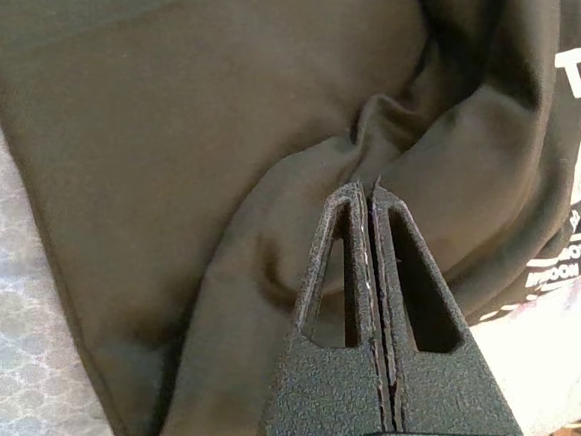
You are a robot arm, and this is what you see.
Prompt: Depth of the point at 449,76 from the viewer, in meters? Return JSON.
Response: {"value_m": 0.198}

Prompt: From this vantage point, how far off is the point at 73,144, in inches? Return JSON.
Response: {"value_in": 5.6}

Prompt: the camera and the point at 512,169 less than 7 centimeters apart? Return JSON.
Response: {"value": false}

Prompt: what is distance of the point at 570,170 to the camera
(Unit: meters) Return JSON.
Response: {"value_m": 0.194}

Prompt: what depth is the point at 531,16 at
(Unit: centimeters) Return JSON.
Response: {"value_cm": 16.7}

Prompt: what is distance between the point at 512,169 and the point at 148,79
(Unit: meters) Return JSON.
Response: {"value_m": 0.122}

